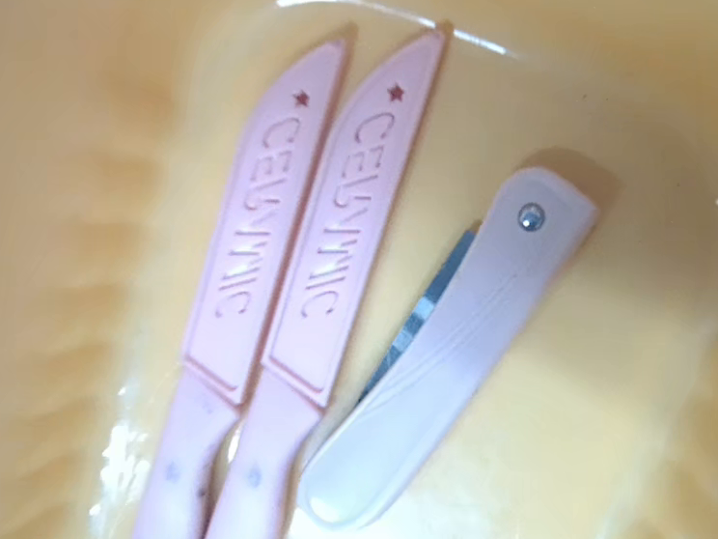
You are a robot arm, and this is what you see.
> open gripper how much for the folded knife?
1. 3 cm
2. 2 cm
2
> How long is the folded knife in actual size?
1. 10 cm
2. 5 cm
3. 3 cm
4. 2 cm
1
